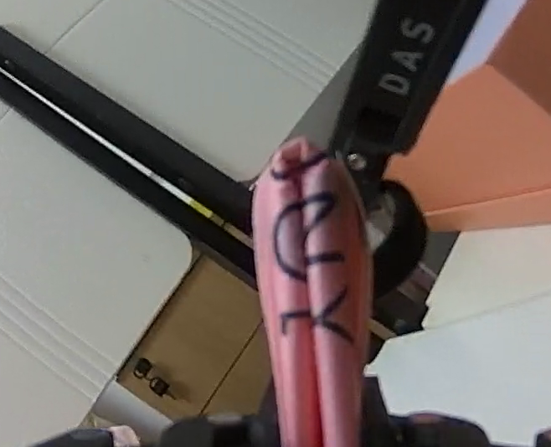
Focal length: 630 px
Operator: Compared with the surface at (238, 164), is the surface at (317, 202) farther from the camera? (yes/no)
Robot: no
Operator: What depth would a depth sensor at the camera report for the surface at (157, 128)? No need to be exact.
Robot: 53 centimetres
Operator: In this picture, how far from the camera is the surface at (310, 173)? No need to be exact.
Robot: 11 centimetres
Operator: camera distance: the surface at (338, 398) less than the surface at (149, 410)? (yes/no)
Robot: yes
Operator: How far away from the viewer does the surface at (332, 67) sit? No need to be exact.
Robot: 60 centimetres
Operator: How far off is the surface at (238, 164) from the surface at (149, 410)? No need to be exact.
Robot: 80 centimetres
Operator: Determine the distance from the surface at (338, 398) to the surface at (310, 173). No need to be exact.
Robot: 4 centimetres
